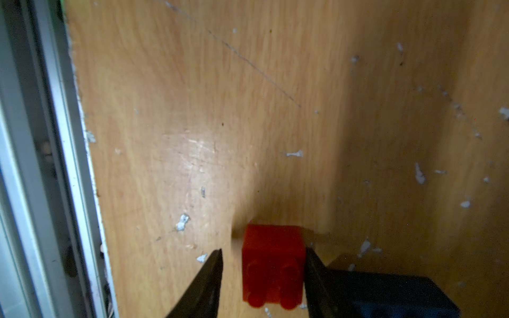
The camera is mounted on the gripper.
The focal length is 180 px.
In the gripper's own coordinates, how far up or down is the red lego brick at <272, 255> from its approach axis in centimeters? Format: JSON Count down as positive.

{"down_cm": -0.7}

